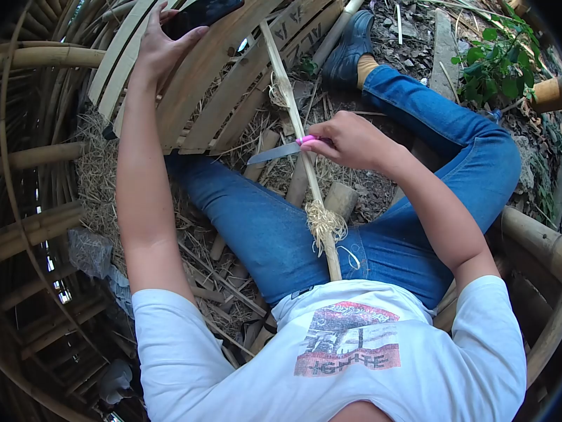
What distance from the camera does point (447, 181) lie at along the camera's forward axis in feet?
1.02

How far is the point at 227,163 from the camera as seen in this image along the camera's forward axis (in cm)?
63.8

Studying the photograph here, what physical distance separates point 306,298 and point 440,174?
0.35m

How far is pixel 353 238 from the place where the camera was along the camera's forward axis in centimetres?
38.8

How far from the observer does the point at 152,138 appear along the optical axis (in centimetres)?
24.3

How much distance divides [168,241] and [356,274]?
1.007 feet

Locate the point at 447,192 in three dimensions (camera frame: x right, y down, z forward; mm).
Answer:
(245, -29, 246)

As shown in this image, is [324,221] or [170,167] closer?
[324,221]

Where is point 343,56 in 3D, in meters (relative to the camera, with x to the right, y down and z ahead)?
(0.154, -0.378, 0.413)

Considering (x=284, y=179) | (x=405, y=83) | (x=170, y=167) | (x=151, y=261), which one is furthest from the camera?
(x=170, y=167)

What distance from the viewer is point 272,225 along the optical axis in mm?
438

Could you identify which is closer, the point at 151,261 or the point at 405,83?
the point at 151,261

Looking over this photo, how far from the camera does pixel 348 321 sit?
0.916ft

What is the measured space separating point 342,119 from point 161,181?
10.31 inches

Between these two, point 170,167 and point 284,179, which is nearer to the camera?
point 284,179

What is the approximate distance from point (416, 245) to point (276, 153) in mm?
294

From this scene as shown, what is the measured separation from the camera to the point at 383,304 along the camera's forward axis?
28.5 cm

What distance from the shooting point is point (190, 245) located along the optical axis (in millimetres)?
765

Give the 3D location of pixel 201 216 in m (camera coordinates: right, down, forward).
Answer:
(-0.275, 0.019, 0.711)

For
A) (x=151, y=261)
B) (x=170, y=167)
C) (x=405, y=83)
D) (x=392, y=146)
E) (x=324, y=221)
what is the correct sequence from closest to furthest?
(x=151, y=261), (x=392, y=146), (x=324, y=221), (x=405, y=83), (x=170, y=167)

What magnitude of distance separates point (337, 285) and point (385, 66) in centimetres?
50.4

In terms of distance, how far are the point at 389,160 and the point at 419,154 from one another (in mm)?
287

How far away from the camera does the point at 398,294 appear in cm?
27.9
